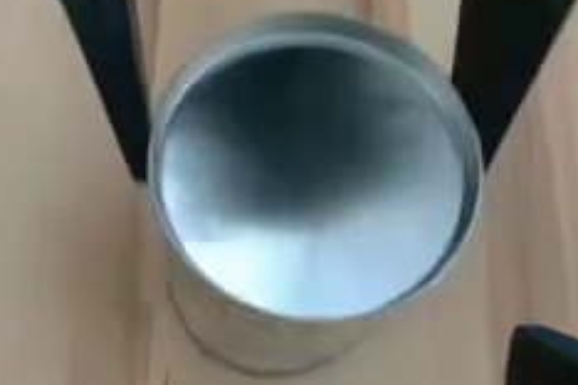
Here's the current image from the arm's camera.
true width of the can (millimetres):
67
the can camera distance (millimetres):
163
